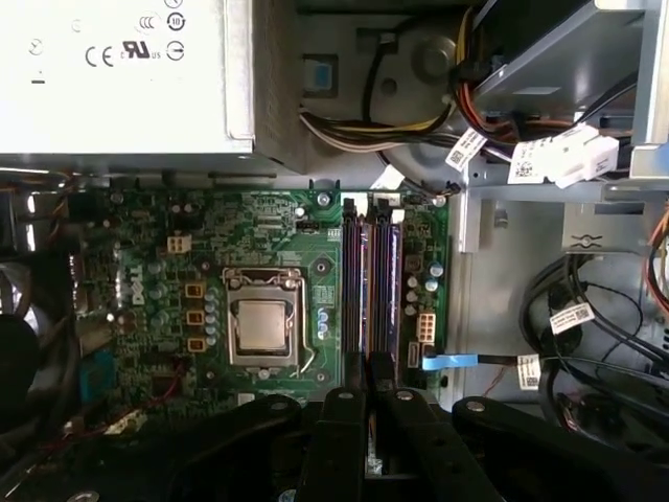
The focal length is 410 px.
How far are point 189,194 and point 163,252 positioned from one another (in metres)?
0.041

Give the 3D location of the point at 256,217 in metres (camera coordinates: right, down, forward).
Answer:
(-0.050, -0.024, 0.263)

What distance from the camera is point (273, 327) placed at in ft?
0.882

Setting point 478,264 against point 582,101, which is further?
point 478,264

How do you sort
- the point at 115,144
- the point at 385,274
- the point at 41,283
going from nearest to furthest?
the point at 115,144 → the point at 41,283 → the point at 385,274

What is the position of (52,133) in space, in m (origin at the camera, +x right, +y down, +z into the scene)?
(-0.081, -0.035, 0.117)

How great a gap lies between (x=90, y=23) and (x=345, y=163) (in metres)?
0.170

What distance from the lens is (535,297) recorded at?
277 millimetres

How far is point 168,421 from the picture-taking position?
28.5cm

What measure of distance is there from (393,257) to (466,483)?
17.5 centimetres

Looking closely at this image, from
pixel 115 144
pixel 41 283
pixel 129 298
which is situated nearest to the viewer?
pixel 115 144

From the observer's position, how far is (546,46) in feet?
0.453

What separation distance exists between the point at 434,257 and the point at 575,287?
0.288 feet

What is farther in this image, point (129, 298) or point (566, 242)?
point (129, 298)

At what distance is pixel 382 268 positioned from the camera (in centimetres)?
24.7

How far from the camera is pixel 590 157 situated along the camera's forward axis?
0.135 meters

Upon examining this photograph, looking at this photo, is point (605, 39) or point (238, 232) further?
point (238, 232)

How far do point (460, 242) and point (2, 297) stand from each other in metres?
0.248

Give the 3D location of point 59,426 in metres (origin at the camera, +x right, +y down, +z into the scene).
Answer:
(-0.145, 0.089, 0.214)

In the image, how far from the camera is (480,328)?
0.289m

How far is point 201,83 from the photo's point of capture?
114 millimetres

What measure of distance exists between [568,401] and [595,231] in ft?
0.331

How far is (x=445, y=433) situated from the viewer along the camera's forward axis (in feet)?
0.307
